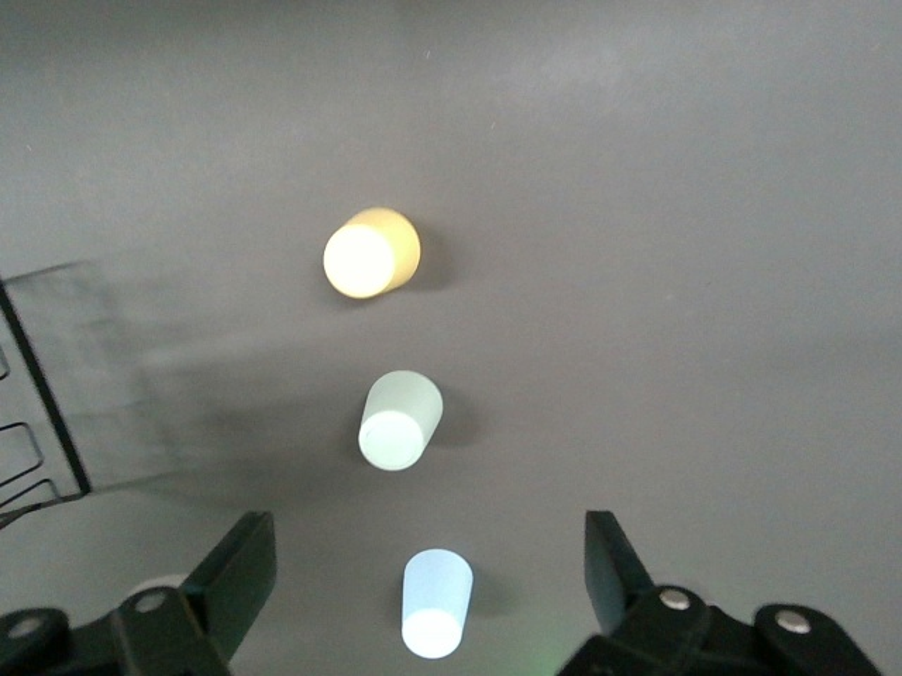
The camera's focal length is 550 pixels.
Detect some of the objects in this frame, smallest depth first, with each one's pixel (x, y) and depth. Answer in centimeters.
yellow cylinder: [375, 252], 42.7 cm
light blue cylinder: [437, 590], 54.2 cm
black wire rack: [41, 465], 58.3 cm

